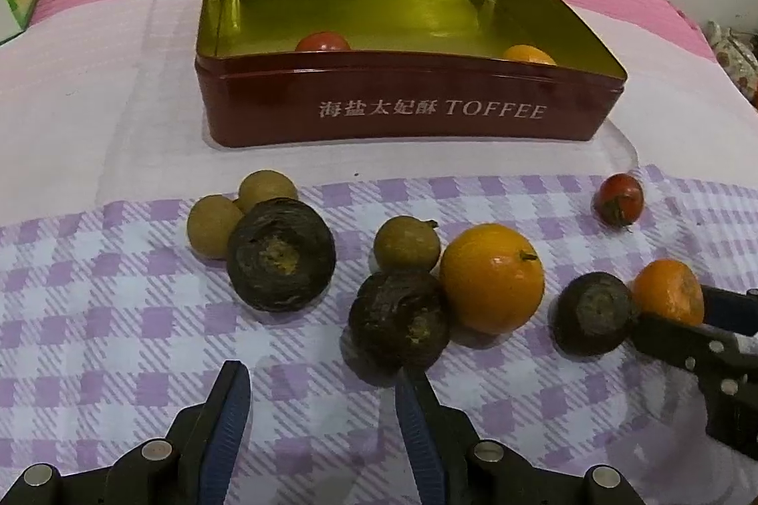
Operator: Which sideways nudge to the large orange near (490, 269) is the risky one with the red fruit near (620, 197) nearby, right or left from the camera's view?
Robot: right
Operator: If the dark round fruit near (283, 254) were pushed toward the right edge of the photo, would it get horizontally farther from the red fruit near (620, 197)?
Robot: no
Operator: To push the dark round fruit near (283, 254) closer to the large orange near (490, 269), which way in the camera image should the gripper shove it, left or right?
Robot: right
